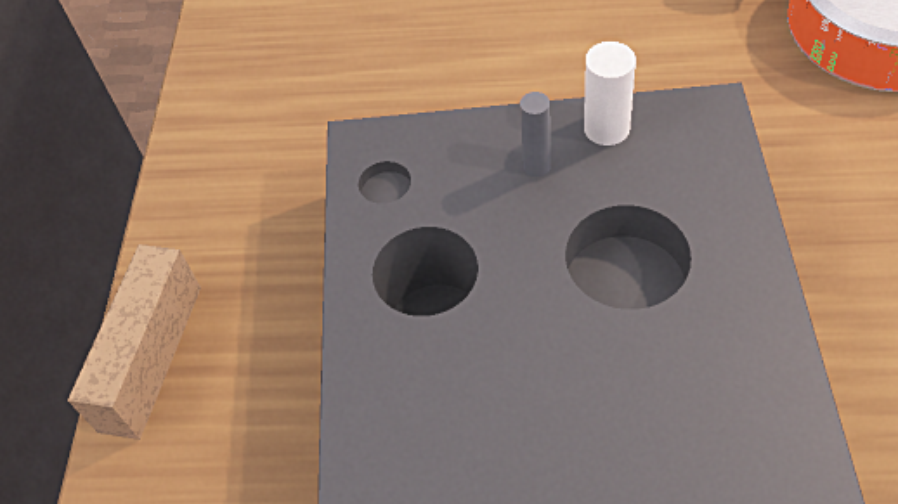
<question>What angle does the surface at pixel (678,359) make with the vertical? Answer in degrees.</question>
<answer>90</answer>
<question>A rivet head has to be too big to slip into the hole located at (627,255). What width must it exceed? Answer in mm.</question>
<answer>43</answer>
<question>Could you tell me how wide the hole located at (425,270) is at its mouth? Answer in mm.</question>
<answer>37</answer>
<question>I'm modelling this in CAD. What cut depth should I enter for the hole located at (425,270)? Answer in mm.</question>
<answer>39</answer>
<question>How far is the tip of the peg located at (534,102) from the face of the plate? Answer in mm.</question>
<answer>35</answer>
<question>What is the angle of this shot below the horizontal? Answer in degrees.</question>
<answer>56</answer>
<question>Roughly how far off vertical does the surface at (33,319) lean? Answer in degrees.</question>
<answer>0</answer>
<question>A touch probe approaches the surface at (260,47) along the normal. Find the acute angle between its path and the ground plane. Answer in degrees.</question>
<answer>90</answer>
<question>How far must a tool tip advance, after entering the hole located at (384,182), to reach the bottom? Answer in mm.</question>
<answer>6</answer>
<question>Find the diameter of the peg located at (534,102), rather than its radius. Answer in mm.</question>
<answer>10</answer>
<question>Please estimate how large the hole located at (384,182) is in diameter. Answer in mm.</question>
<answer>20</answer>
